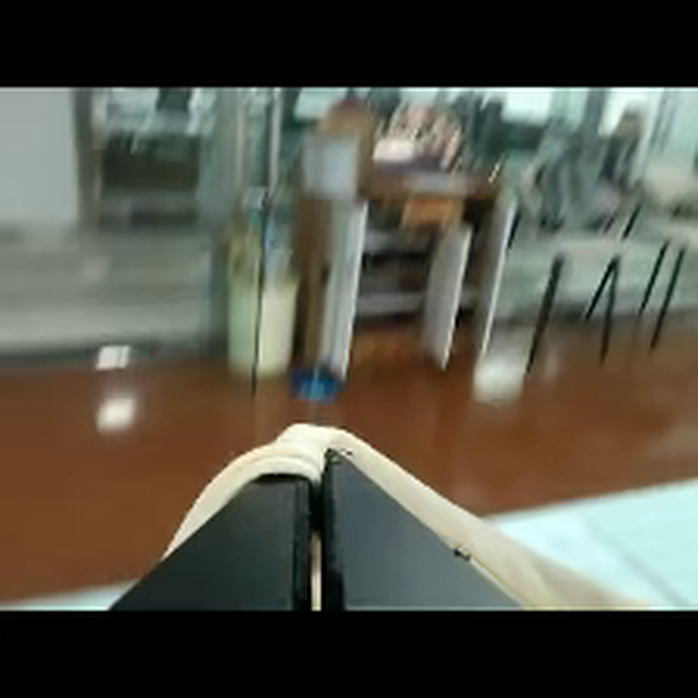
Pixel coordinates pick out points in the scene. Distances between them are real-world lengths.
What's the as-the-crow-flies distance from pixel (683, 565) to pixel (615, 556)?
0.100 m
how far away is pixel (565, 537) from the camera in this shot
1.131 m
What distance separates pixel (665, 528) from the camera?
1.179 m
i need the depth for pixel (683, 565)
1.099 m
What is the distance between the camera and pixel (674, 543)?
1.143 m
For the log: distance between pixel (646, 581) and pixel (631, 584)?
0.028 m
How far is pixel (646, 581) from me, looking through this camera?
1.057 m
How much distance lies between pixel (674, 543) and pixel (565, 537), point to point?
0.171 m
